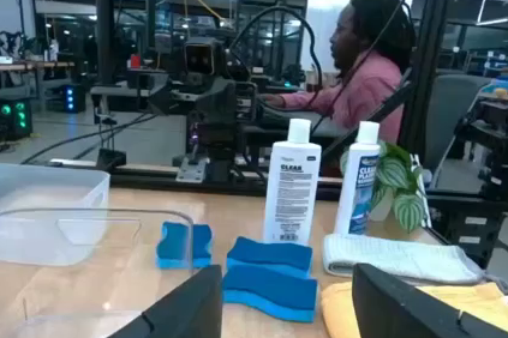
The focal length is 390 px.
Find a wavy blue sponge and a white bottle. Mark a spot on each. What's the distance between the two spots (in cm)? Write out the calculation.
Wavy blue sponge: at (282, 258), depth ≈ 46.9 cm
White bottle: at (296, 155), depth ≈ 48.1 cm
Difference across the image ≈ 12.7 cm
Depth difference = 48.1 - 46.9 = 1.2 cm
Straight-line distance = sqrt(difference across the image^2 + depth difference^2) = sqrt(12.7^2 + 1.2^2) = 12.8 cm
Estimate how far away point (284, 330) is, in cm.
37.3
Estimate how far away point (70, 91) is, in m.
4.932
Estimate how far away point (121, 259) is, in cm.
48.0
